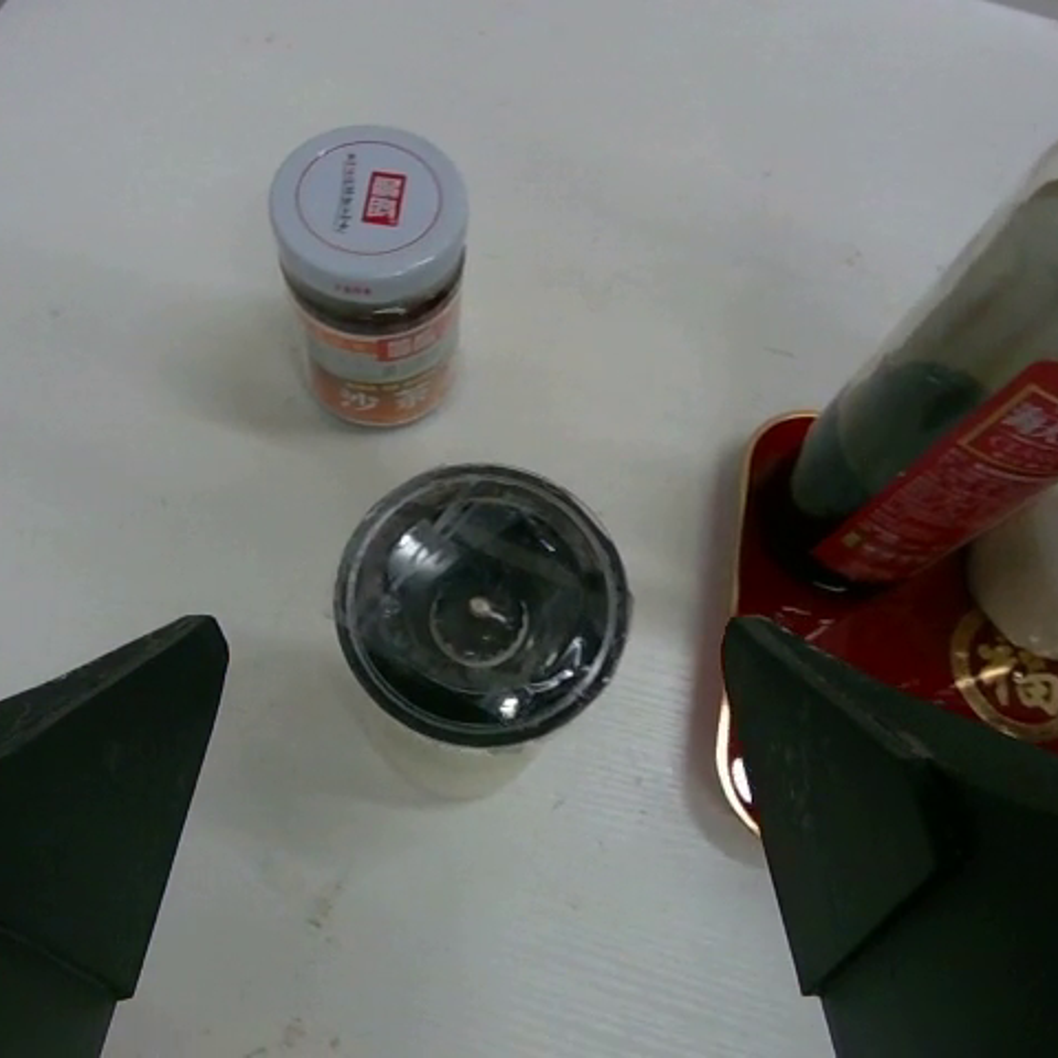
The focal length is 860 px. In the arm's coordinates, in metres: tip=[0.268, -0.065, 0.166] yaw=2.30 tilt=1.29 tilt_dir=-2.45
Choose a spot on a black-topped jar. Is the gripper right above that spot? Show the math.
Black-topped jar: pixel (483, 622)
Going straight down, the gripper lands at: (457, 679)
Offset right in the picture ≈ 0.005 m
Offset up in the picture ≈ 0.012 m
Picture right, in the arm's axes = (cos(yaw), sin(yaw)) = (cos(2.30), sin(2.30)) = (-0.666, 0.746)
Picture up, in the arm's axes = (-sin(yaw), cos(yaw)) = (-0.746, -0.666)
Move = offset right × picture right + offset up × picture up = 0.005 × (-0.666, 0.746) + 0.012 × (-0.746, -0.666) = (-0.012, -0.004) m
Goal = tip + move = (0.268, -0.065) + (-0.012, -0.004) = (0.256, -0.069) m
Distance to move = √((-0.012)² + (-0.004)²) = 0.013 m
Lined up (within 0.02 m)? 0.013 < 0.02, so yes
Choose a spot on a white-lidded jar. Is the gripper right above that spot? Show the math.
White-lidded jar: pixel (369, 276)
Going straight down, the gripper lands at: (457, 679)
Offset right in the picture ≈ -0.025 m
Offset up in the picture ≈ 0.128 m
Picture right, in the arm's axes = (cos(yaw), sin(yaw)) = (cos(2.30), sin(2.30)) = (-0.666, 0.746)
Picture up, in the arm's axes = (-sin(yaw), cos(yaw)) = (-0.746, -0.666)
Move = offset right × picture right + offset up × picture up = -0.025 × (-0.666, 0.746) + 0.128 × (-0.746, -0.666) = (-0.079, -0.104) m
Goal = tip + move = (0.268, -0.065) + (-0.079, -0.104) = (0.189, -0.169) m
Distance to move = √((-0.079)² + (-0.104)²) = 0.131 m
Lined up (within 0.02 m)? 0.131 ≥ 0.02, so no
